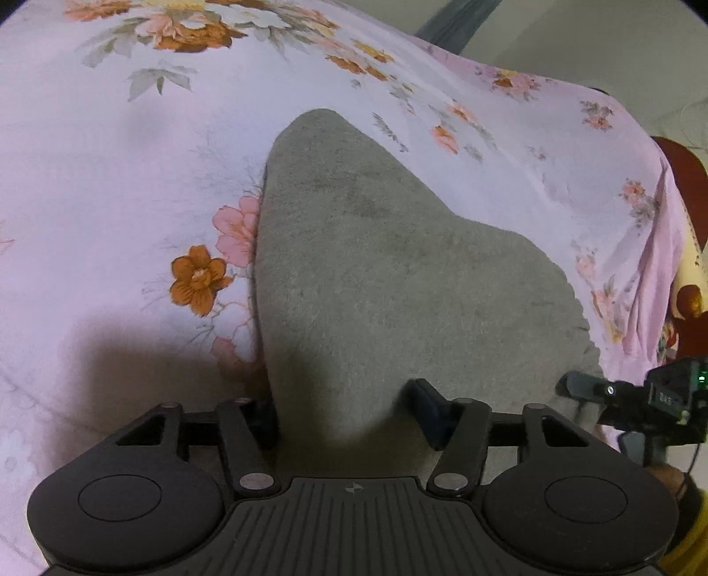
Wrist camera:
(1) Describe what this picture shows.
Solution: A folded grey piece of cloth lies on a pale flowered sheet, with a black gripper in front and another black gripper device held by a hand at the right edge.
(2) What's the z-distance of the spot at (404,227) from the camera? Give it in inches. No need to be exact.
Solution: 7 inches.
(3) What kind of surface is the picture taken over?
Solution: A bed with a flowered sheet
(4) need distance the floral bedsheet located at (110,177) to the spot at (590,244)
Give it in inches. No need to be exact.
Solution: 30 inches.
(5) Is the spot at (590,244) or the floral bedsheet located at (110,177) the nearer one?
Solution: The floral bedsheet located at (110,177).
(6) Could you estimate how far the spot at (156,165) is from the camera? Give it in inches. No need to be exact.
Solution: 6 inches.
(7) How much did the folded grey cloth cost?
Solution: I can't tell from the photo what the cloth cost.
